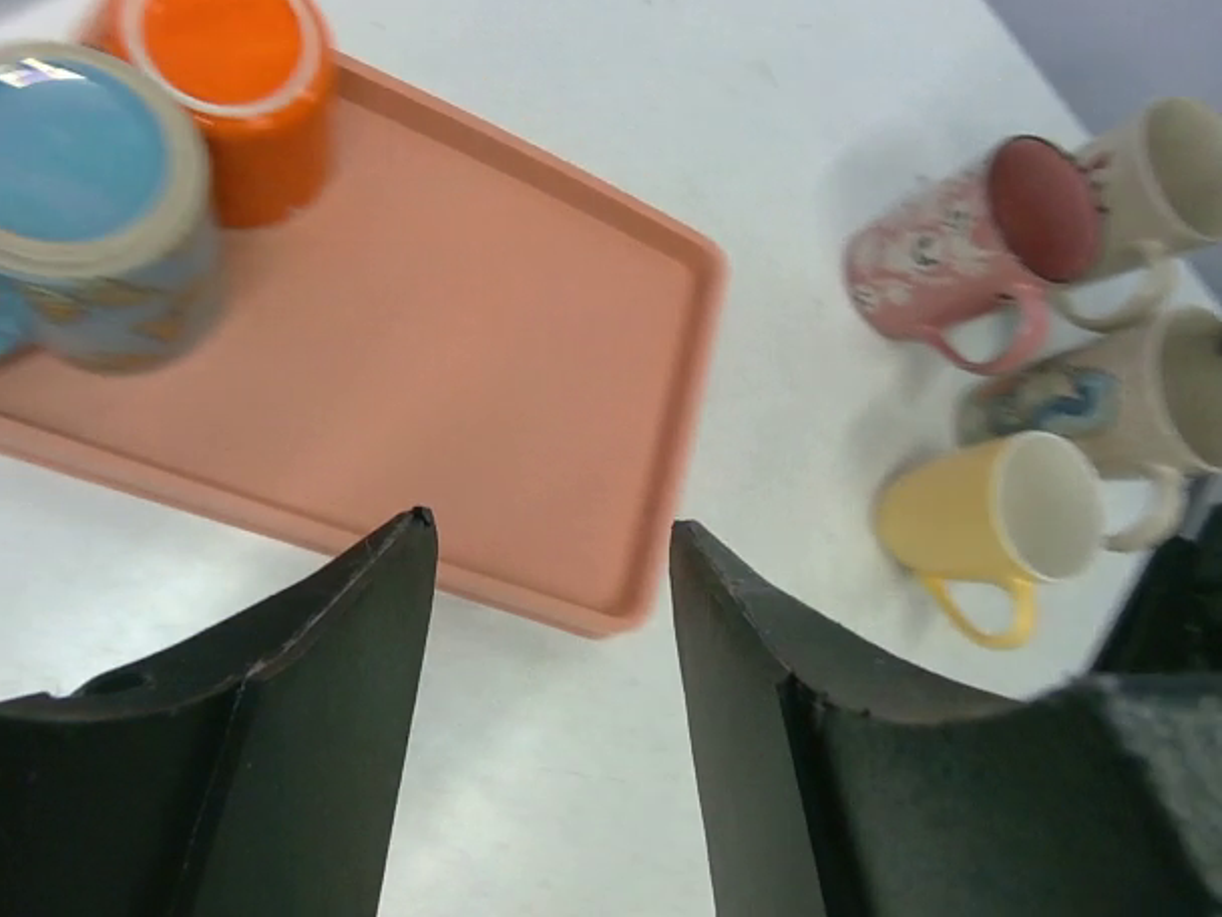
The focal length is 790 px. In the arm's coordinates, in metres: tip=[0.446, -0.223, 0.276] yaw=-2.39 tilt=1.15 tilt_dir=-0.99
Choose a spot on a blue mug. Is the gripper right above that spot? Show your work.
Blue mug: at (71, 163)
Going straight down, the gripper lands at: (382, 588)
Error right in the image ~ -0.122 m
Error up in the image ~ 0.125 m
Image right, in the arm's axes = (cos(yaw), sin(yaw)) = (cos(-2.39), sin(-2.39)) = (-0.731, -0.683)
Image up, in the arm's axes = (-sin(yaw), cos(yaw)) = (0.683, -0.731)
Move = error right * image right + error up * image up = -0.122 * (-0.731, -0.683) + 0.125 * (0.683, -0.731) = (0.175, -0.008) m
Goal = tip + move = (0.446, -0.223) + (0.175, -0.008) = (0.621, -0.231) m
Length of the move = sqrt(0.175**2 + (-0.008)**2) = 0.175 m
Lined up (within 0.02 m)? 0.175 >= 0.02, so no
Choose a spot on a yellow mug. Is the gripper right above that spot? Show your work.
Yellow mug: at (947, 523)
Going straight down, the gripper lands at: (382, 588)
Error right in the image ~ 0.292 m
Error up in the image ~ 0.040 m
Image right, in the arm's axes = (cos(yaw), sin(yaw)) = (cos(-2.39), sin(-2.39)) = (-0.731, -0.683)
Image up, in the arm's axes = (-sin(yaw), cos(yaw)) = (0.683, -0.731)
Move = error right * image right + error up * image up = 0.292 * (-0.731, -0.683) + 0.040 * (0.683, -0.731) = (-0.186, -0.229) m
Goal = tip + move = (0.446, -0.223) + (-0.186, -0.229) = (0.260, -0.452) m
Length of the move = sqrt((-0.186)**2 + (-0.229)**2) = 0.295 m
Lined up (within 0.02 m)? 0.295 >= 0.02, so no
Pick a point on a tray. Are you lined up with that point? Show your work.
Tray: at (469, 338)
Going straight down, the gripper lands at: (382, 588)
Error right in the image ~ 0.034 m
Error up in the image ~ 0.128 m
Image right, in the arm's axes = (cos(yaw), sin(yaw)) = (cos(-2.39), sin(-2.39)) = (-0.731, -0.683)
Image up, in the arm's axes = (-sin(yaw), cos(yaw)) = (0.683, -0.731)
Move = error right * image right + error up * image up = 0.034 * (-0.731, -0.683) + 0.128 * (0.683, -0.731) = (0.063, -0.117) m
Goal = tip + move = (0.446, -0.223) + (0.063, -0.117) = (0.509, -0.340) m
Length of the move = sqrt(0.063**2 + (-0.117)**2) = 0.133 m
Lined up (within 0.02 m)? 0.133 >= 0.02, so no
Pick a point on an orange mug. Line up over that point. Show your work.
Orange mug: at (224, 31)
Going straight down, the gripper lands at: (382, 588)
Error right in the image ~ -0.088 m
Error up in the image ~ 0.208 m
Image right, in the arm's axes = (cos(yaw), sin(yaw)) = (cos(-2.39), sin(-2.39)) = (-0.731, -0.683)
Image up, in the arm's axes = (-sin(yaw), cos(yaw)) = (0.683, -0.731)
Move = error right * image right + error up * image up = -0.088 * (-0.731, -0.683) + 0.208 * (0.683, -0.731) = (0.206, -0.092) m
Goal = tip + move = (0.446, -0.223) + (0.206, -0.092) = (0.652, -0.315) m
Length of the move = sqrt(0.206**2 + (-0.092)**2) = 0.226 m
Lined up before the move (within 0.02 m)? 0.226 >= 0.02, so no
